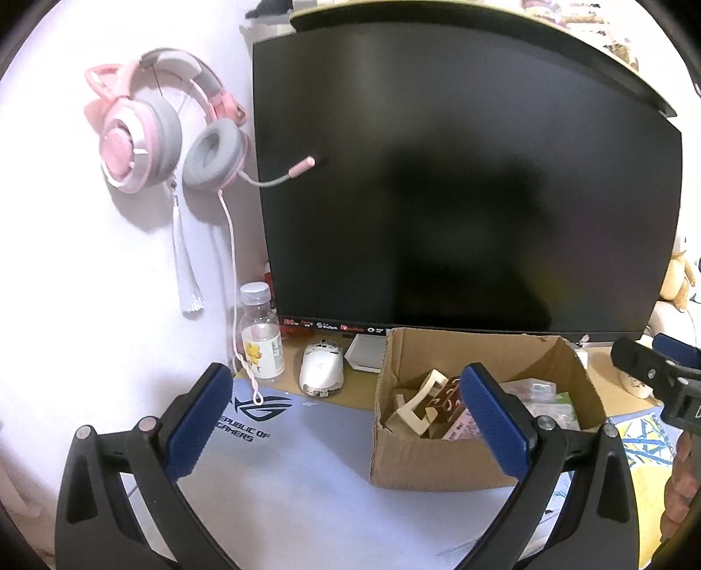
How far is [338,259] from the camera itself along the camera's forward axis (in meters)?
0.298

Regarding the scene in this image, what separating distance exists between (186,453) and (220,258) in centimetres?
37.9

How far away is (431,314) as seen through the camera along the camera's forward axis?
0.305m

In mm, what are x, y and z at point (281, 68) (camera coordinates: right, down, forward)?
(-68, -227, 205)

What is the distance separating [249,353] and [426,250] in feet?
0.853

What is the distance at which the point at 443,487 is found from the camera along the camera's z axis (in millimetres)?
195

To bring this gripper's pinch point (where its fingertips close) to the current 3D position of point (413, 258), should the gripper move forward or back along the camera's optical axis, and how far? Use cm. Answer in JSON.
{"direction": "forward", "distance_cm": 14.9}

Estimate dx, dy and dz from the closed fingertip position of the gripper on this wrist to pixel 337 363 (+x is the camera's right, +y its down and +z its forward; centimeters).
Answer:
(-1.3, 7.3, 24.3)

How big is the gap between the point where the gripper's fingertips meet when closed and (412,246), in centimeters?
17.7

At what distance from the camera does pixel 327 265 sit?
0.998 feet

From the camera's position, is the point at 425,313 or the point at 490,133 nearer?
the point at 490,133

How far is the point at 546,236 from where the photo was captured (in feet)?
0.762

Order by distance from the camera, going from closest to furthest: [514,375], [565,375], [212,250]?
1. [565,375]
2. [514,375]
3. [212,250]

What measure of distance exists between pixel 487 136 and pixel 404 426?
11.64 inches

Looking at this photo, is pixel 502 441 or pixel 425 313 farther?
pixel 425 313

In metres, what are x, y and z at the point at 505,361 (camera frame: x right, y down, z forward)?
(0.201, 0.094, 0.292)

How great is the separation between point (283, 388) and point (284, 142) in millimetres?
320

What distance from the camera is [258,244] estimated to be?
497 mm

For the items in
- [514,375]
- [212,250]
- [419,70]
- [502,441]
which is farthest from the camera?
[212,250]

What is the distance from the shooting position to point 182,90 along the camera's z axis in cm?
24.2

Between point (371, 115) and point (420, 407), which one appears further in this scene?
point (420, 407)

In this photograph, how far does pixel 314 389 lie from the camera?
34.5 cm

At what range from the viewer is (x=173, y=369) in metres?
0.300

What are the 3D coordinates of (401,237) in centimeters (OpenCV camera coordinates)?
(5.7, -5.2, 27.2)

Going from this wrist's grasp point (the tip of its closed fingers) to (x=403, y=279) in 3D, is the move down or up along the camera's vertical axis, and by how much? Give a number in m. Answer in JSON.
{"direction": "up", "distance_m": 0.044}

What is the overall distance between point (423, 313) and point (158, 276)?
1.074ft

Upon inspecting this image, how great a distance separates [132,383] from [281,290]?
0.751ft
